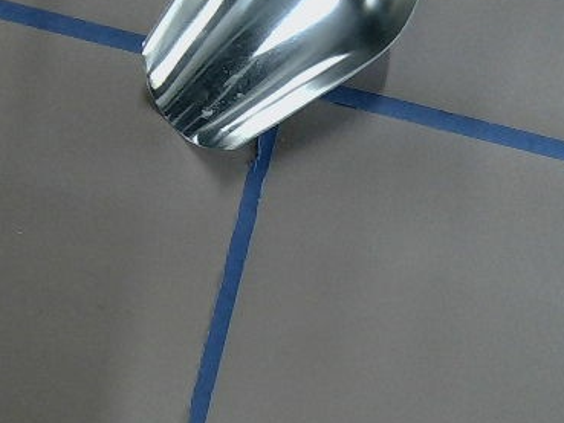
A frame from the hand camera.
Question: Any idea how far the surface at (295, 272) is from the surface at (311, 417)?
Answer: about 7.7 cm

Question: Can you estimate how far the surface at (442, 307) is from the surface at (359, 264)?
Answer: about 4.9 cm

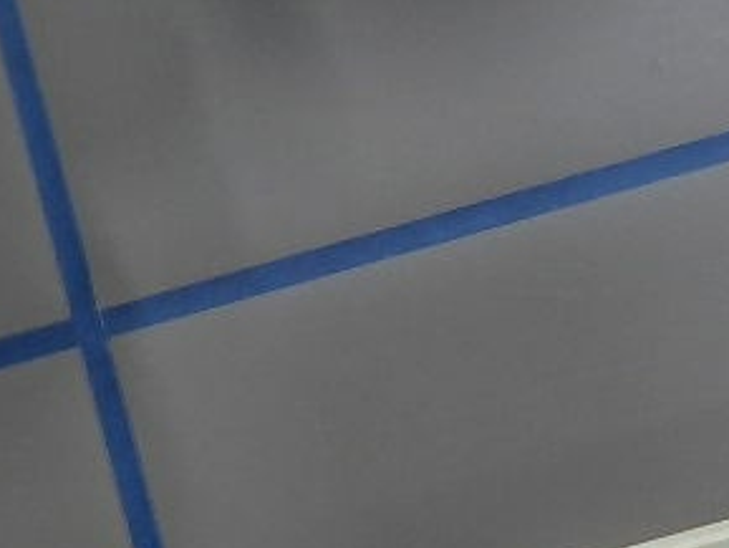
Question: Any idea how far the surface at (301, 200) is from the surface at (669, 488)?
Answer: about 15.3 cm

Question: Can you estimate how far the surface at (147, 117) is from the surface at (513, 521)?
Answer: about 17.9 cm

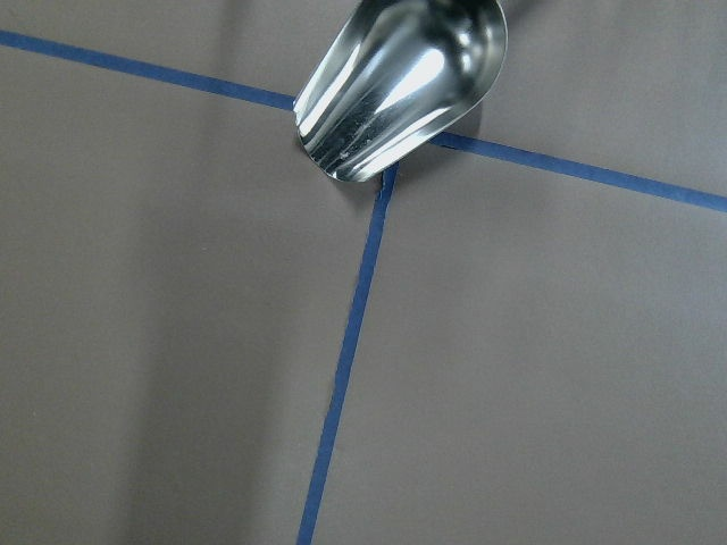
Question: Any idea how far the surface at (1, 386) is from the surface at (175, 252)?
Answer: about 15.2 cm

Question: Can you estimate how far the surface at (176, 245) is from the surface at (576, 50)?
Answer: about 30.9 cm

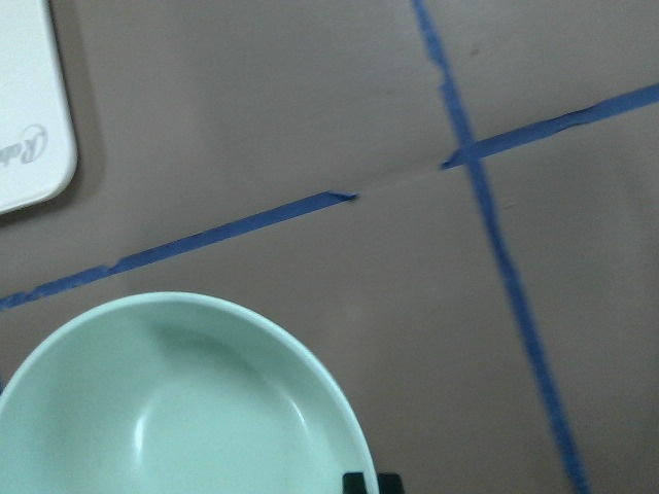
Question: Any idea how far the surface at (480, 334) is from the surface at (644, 211)?
Answer: about 11.3 cm

Question: Can you estimate how far the surface at (416, 380) is from the surface at (382, 201)?
Answer: about 11.4 cm

